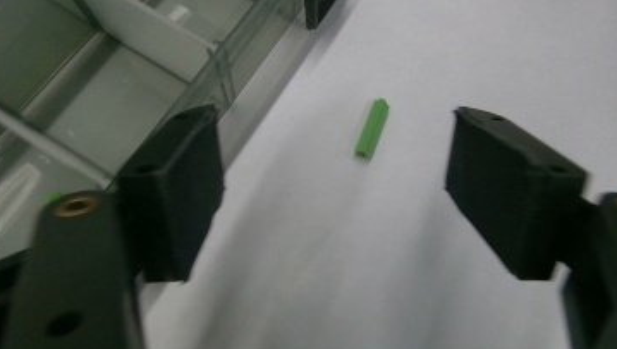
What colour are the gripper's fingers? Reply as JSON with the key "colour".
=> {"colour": "black"}
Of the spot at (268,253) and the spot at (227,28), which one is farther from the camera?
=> spot at (227,28)
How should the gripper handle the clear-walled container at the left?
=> Avoid bumping its walls
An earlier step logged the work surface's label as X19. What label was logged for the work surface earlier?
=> The work surface's label was logged as X19.
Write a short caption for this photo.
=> Open gripper above a small green stick
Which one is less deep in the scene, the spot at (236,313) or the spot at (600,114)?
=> spot at (236,313)
